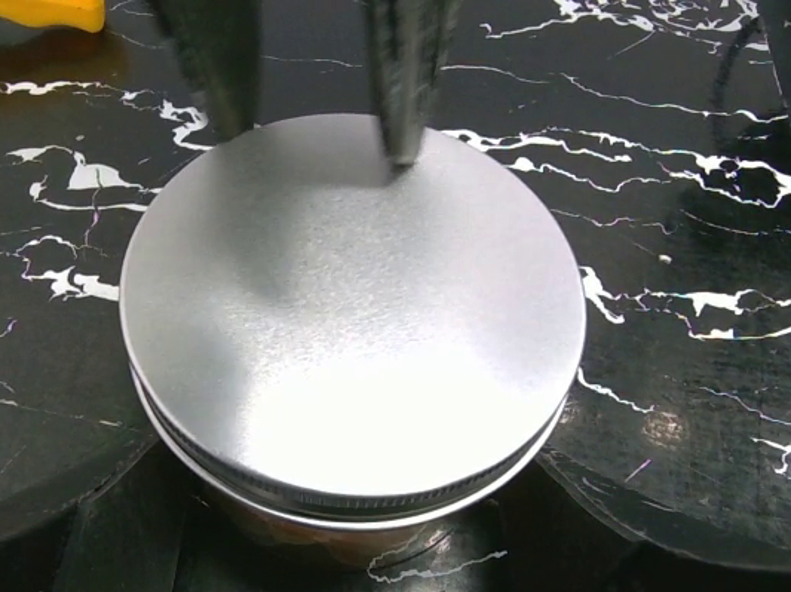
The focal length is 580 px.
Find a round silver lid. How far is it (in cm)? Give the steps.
Position in the image: (352, 333)
Edge pixels: (130, 353), (579, 278)
Apparent span = √((579 − 130)² + (353 − 278)²) = 455 px
Physical span ≈ 7.7 cm
Depth = focal length × physical span / apparent span = 580 × 7.7 / 455 = 9.8 cm
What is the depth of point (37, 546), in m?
0.070
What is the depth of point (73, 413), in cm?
16.2
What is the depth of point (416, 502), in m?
0.086
